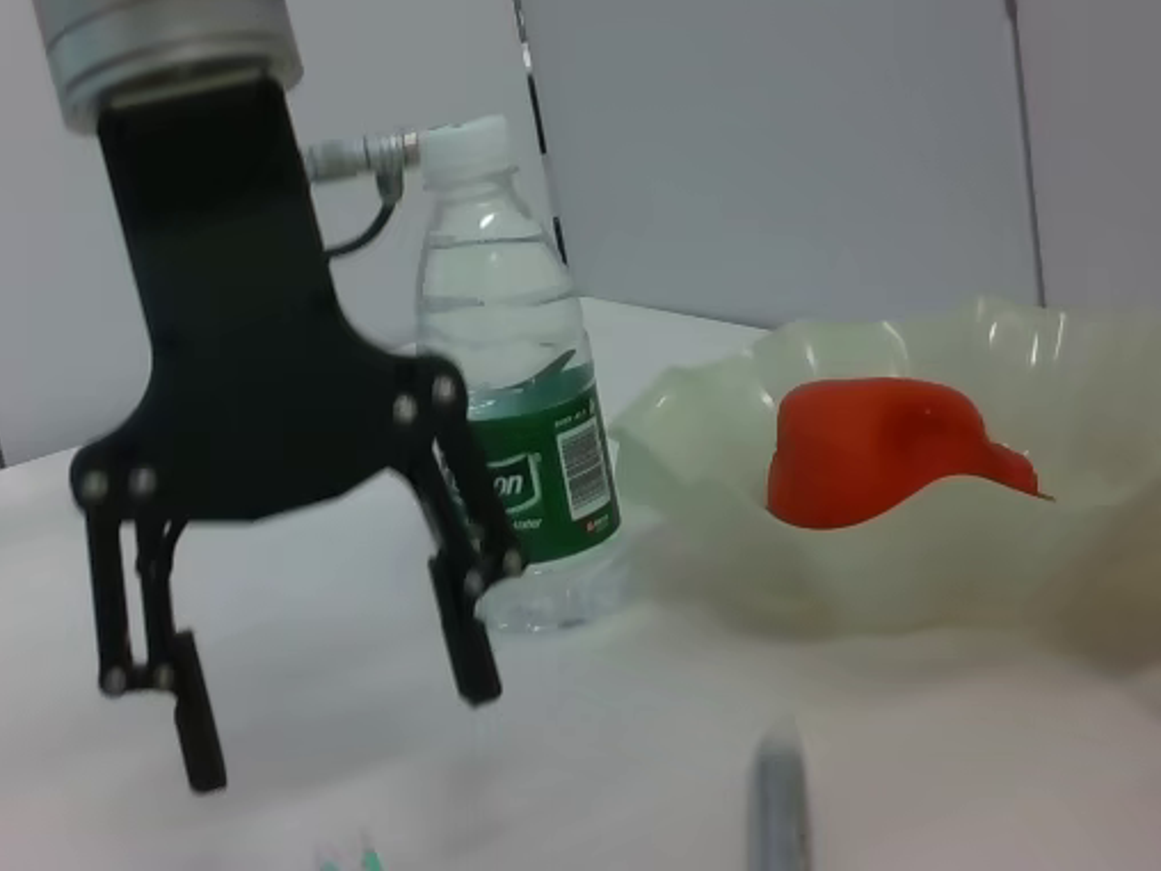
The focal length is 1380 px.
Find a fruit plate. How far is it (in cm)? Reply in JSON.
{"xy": [1061, 385], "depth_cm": 53.6}
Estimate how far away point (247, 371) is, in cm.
31.1
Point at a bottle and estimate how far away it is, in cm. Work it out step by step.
Location: (499, 300)
Opposite edges: (454, 128), (568, 625)
Span in pixels = √((568 - 454)² + (625 - 128)²) = 510 px
Real span ≈ 17.4 cm
Distance = focal length · real span / span in pixels = 1380 · 17.4 / 510 = 47.1 cm
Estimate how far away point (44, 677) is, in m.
0.533
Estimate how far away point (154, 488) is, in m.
0.314
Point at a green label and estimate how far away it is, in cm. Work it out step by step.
Location: (549, 465)
Opposite edges: (534, 413), (576, 551)
Span in pixels = √((576 - 534)² + (551 - 413)²) = 144 px
Real span ≈ 5.1 cm
Distance = focal length · real span / span in pixels = 1380 · 5.1 / 144 = 48.9 cm
